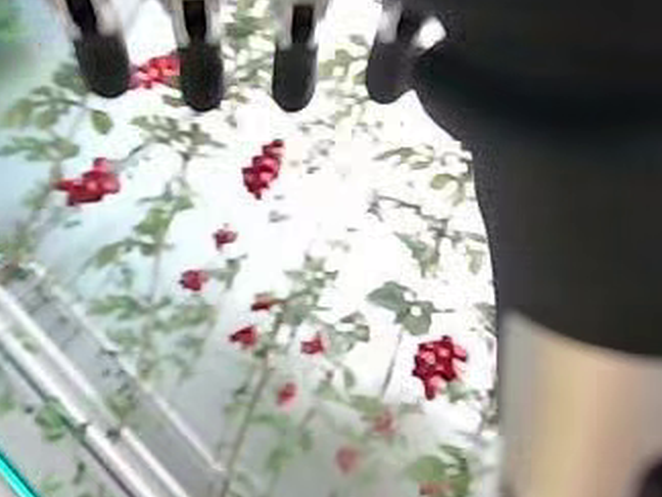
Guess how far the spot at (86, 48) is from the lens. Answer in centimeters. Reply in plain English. The depth of the spot at (86, 48) is 14.4 cm.
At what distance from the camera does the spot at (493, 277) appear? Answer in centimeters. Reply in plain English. The camera is separated from the spot at (493, 277) by 9.1 cm.
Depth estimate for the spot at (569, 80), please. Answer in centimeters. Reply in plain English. Along the camera's viewing axis, the spot at (569, 80) is 6.4 cm out.
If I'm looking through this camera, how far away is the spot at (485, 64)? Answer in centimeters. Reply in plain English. The camera is separated from the spot at (485, 64) by 6.9 cm.
